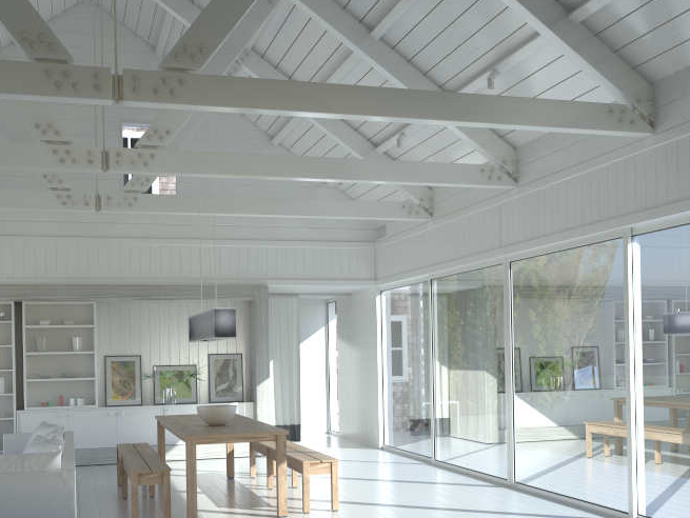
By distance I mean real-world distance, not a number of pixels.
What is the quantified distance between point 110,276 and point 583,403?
709 centimetres

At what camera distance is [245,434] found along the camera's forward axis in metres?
7.96

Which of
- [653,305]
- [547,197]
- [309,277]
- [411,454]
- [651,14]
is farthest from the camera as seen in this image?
[309,277]

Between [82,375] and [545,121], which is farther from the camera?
[82,375]

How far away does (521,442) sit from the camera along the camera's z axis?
9.28 meters

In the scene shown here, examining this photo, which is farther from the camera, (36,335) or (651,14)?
(36,335)

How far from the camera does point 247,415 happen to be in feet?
43.0

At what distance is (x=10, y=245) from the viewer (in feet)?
40.8

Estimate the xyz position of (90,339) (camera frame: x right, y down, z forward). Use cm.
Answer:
(-357, 114, 1304)

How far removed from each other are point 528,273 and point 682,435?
2.75 meters

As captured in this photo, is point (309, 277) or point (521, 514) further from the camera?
point (309, 277)

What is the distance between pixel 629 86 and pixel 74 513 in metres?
5.34

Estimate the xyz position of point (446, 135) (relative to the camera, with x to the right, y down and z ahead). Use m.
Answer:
(1.10, -1.33, 10.20)

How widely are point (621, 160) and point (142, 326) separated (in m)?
7.67

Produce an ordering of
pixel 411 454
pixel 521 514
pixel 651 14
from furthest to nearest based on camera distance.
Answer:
pixel 411 454 → pixel 521 514 → pixel 651 14

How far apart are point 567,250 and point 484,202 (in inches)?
72.1

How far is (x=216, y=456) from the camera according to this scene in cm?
1279

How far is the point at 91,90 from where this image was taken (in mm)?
6076

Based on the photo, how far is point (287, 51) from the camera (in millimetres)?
10764

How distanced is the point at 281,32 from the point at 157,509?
5.25 metres

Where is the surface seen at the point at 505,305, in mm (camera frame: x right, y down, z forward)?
(1678, 494, 9687)

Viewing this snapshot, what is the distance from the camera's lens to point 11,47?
12.7m

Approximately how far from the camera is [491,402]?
9.99 metres
